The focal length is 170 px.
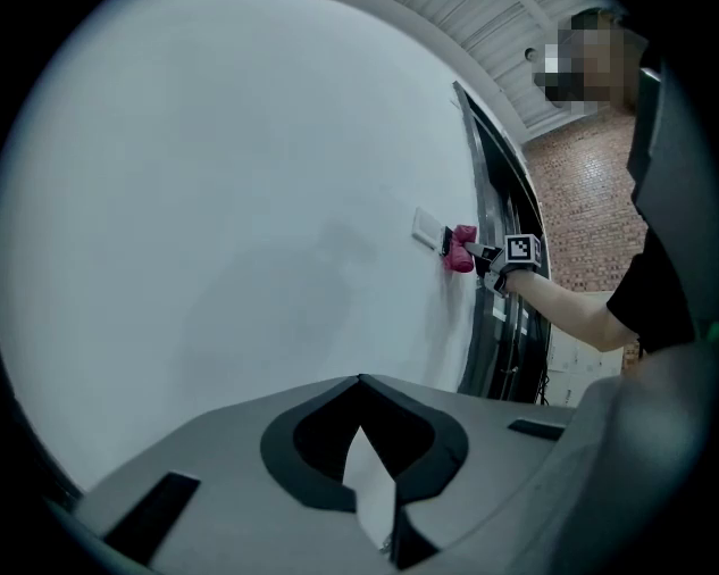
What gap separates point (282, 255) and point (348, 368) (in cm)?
22.2

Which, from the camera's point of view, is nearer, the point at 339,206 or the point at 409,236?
the point at 339,206

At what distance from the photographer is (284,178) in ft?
0.84

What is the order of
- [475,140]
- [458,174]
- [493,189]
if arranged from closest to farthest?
[458,174] < [475,140] < [493,189]

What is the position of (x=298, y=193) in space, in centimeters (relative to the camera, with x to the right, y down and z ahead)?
(-10.7, -16.2, 26.8)

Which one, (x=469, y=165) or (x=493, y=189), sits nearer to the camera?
(x=469, y=165)

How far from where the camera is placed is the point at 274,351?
0.24 metres

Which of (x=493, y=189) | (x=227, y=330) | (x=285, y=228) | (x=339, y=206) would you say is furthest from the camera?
(x=493, y=189)

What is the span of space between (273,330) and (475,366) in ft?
1.79

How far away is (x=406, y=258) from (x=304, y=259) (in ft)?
0.70

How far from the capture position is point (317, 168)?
0.28m

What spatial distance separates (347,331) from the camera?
0.29 meters

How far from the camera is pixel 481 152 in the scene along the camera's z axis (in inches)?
24.29

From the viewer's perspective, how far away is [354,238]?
0.31 m

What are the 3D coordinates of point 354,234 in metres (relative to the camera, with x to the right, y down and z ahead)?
(-0.009, -0.099, 0.313)

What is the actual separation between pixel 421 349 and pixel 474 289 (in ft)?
0.94

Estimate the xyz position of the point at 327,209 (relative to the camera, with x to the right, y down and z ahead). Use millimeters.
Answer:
(-57, -140, 291)

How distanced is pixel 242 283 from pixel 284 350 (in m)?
0.12

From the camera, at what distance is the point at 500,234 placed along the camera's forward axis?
1073 millimetres

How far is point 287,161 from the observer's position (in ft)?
0.85

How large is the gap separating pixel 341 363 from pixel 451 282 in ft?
1.15

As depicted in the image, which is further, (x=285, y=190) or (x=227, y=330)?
(x=285, y=190)

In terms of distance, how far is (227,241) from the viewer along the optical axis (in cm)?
21.7
